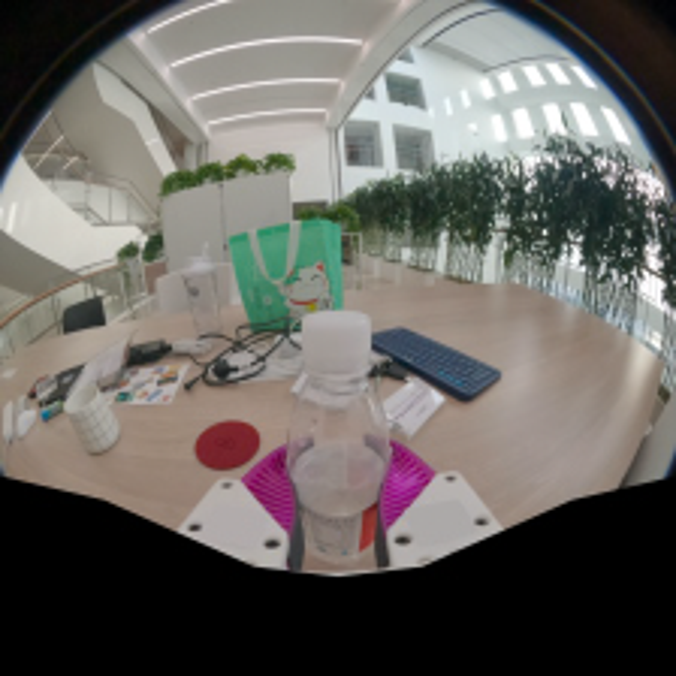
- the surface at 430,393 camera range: 35 centimeters
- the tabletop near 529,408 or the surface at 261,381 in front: the tabletop near 529,408
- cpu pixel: can't see any cpu
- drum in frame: false
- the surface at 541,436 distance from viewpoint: 25 centimeters
